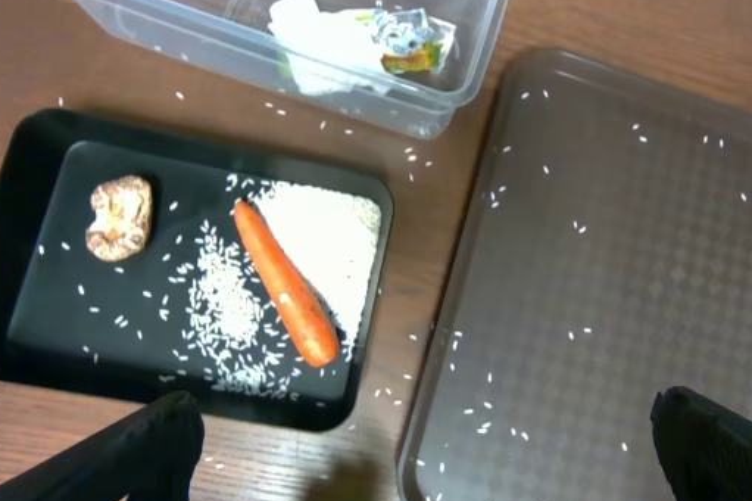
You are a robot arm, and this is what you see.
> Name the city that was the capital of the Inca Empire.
The capital of the Inca Empire was Cusco.
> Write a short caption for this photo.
Carrot and spilled rice on trays
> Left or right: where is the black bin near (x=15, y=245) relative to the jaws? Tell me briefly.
Left, that's it.
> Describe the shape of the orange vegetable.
Long and tapered
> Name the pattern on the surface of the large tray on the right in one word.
Checkered
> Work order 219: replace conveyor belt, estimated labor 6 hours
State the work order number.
The work order number is 219.
